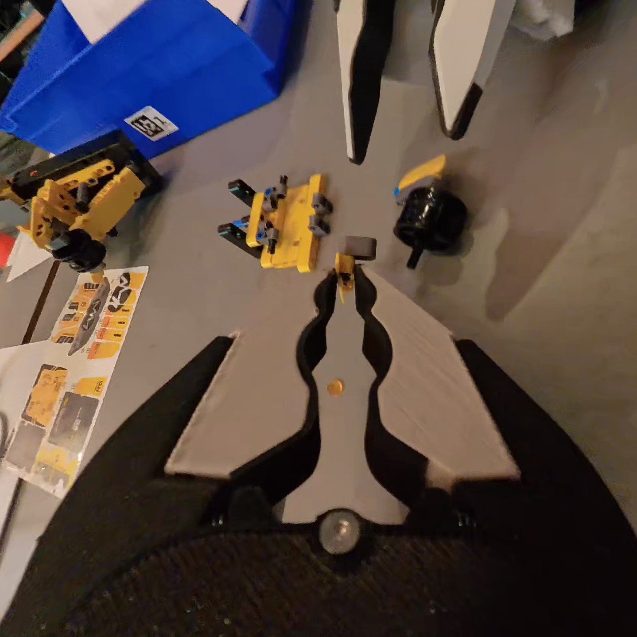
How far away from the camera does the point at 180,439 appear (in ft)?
0.24

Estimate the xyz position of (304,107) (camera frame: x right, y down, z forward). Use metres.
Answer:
(-0.009, -0.169, 0.281)

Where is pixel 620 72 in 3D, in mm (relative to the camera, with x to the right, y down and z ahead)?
(144, -117, 154)

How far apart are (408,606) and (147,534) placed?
40 millimetres

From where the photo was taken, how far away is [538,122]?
170 mm

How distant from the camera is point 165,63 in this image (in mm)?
279

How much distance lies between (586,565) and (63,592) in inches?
2.92

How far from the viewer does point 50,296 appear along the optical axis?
430mm

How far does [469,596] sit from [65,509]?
0.06 m

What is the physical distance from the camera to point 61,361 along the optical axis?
35.7 cm

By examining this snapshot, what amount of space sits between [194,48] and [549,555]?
339mm

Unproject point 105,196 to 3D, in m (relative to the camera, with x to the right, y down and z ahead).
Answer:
(-0.180, -0.105, 0.317)

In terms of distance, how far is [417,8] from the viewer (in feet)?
0.50

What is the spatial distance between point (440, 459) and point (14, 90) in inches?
20.83

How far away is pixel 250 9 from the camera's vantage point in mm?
269

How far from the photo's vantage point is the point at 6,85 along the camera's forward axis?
2.99 meters

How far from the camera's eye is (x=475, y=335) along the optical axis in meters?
0.16

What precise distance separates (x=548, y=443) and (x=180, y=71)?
34.5 centimetres
